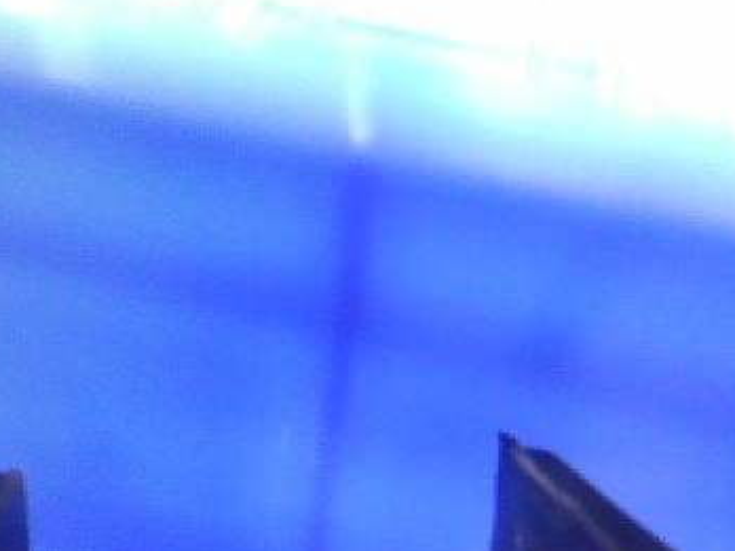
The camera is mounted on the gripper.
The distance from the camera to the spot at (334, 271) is 118 mm.
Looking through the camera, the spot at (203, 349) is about 138 mm away.
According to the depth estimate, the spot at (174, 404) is 152 mm from the camera.
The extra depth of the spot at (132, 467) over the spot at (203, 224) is 56 mm.
